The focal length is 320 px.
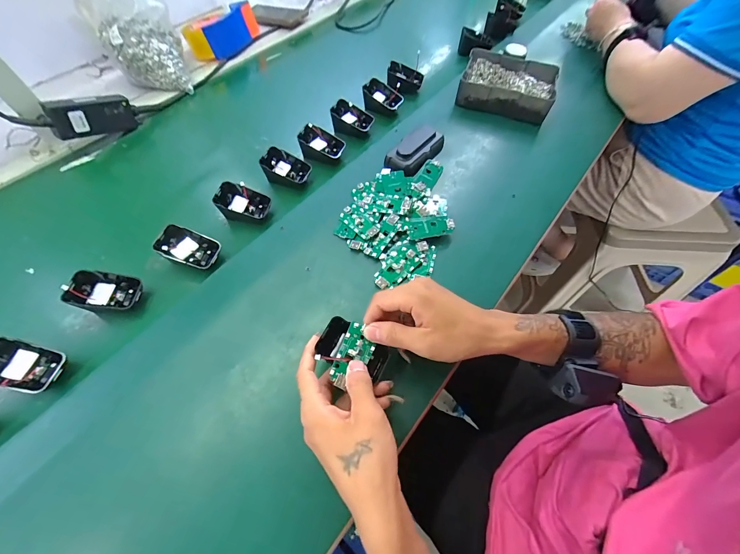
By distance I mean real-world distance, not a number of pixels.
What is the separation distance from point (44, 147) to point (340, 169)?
0.502 m

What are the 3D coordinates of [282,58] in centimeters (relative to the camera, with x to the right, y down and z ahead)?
(-20.8, -52.1, 76.0)

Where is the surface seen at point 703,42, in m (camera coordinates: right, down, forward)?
(0.510, -0.359, 0.489)

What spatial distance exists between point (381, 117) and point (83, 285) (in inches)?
19.97

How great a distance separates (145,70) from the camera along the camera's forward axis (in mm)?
597

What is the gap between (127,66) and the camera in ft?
1.932

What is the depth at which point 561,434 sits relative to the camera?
419mm

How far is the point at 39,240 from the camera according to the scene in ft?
2.043

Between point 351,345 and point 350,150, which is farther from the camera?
point 350,150

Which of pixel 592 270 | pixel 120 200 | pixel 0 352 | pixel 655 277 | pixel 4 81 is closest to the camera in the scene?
pixel 0 352

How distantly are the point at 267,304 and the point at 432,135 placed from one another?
1.183ft

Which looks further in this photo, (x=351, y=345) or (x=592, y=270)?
(x=592, y=270)

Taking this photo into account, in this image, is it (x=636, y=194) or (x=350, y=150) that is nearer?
(x=350, y=150)

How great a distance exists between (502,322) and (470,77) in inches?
19.98

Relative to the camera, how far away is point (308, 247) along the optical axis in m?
0.421

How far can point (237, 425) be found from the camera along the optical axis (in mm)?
321

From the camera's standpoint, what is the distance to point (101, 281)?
1.245 feet

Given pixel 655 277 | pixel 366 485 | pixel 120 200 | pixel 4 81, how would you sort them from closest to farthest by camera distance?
pixel 366 485, pixel 4 81, pixel 120 200, pixel 655 277

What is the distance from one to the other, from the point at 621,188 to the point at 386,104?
0.549 m

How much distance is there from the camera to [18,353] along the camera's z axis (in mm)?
336

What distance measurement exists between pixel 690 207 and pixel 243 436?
3.067 ft

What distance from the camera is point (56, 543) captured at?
10.81 inches

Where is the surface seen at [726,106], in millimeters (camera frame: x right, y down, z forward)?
(599, -288, 537)
